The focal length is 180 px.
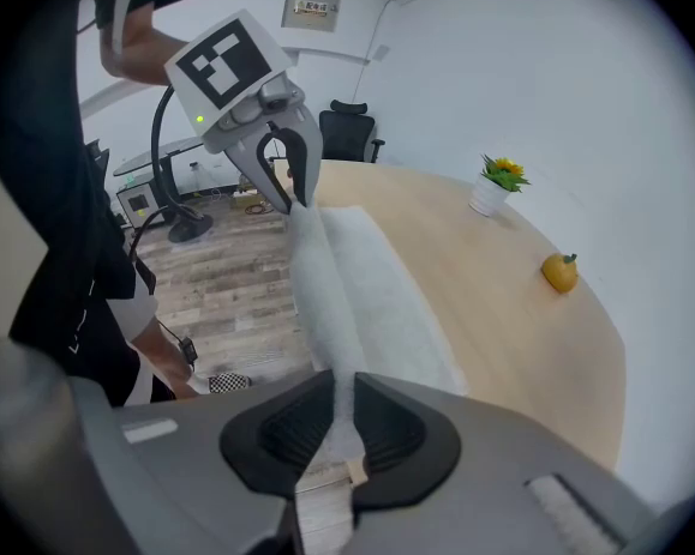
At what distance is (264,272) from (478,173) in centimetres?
138.8

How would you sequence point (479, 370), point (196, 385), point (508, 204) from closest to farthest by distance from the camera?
point (479, 370)
point (196, 385)
point (508, 204)

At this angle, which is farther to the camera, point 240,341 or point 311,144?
point 240,341

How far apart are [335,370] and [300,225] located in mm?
147

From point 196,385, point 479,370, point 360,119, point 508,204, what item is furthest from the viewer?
point 360,119

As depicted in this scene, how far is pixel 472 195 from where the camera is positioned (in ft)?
1.458

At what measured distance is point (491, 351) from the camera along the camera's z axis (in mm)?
156

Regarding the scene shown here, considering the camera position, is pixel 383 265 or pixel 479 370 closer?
pixel 479 370

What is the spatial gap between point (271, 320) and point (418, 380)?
91.3 centimetres

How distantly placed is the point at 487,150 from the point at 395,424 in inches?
46.03

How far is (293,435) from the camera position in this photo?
0.060 m

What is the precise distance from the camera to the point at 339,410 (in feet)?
0.316

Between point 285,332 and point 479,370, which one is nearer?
point 479,370

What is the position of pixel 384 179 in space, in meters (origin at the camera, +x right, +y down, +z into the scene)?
(0.099, -0.264, 0.448)

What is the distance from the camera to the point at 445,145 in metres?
0.900

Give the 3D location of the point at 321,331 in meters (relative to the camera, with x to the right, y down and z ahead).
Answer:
(-0.019, 0.039, 0.125)

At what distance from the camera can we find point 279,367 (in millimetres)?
760

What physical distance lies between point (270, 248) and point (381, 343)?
130.6 centimetres

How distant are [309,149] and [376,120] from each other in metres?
1.889

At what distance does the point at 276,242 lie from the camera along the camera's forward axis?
4.376ft

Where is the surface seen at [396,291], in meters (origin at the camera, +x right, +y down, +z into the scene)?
(0.054, 0.016, 0.193)

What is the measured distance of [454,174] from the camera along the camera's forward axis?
91.3 centimetres

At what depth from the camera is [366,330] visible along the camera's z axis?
15.6 cm
